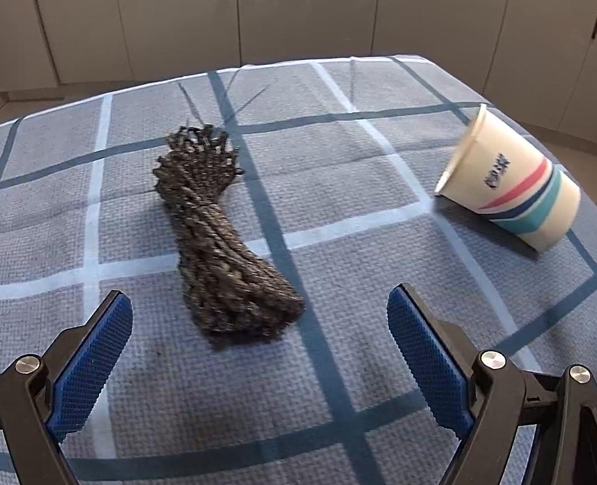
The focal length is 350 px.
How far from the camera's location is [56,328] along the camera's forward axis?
5.81 inches

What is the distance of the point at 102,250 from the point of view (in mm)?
177

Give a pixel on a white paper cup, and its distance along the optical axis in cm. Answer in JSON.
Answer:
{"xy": [511, 186], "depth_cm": 17.2}

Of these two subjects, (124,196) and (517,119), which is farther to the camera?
(517,119)

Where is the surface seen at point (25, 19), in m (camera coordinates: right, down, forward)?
(-1.053, -0.844, 0.848)

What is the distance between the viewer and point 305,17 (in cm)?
90.1

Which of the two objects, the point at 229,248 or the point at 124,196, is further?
the point at 124,196

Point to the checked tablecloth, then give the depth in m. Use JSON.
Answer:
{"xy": [5, 255], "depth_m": 0.169}

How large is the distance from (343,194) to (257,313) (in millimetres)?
111

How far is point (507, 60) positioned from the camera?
35.84 inches

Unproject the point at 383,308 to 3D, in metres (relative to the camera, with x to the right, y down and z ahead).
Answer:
(0.044, 0.035, 0.175)

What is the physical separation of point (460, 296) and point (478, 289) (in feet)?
0.046

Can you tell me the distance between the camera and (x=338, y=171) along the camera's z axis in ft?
0.758

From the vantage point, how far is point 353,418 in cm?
14.1

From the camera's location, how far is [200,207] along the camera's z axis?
0.550ft

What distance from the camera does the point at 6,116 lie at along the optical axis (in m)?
1.133

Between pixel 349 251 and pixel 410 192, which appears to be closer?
pixel 349 251

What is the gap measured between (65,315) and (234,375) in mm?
94

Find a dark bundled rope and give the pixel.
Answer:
(218, 243)

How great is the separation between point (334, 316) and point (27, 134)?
1.006ft
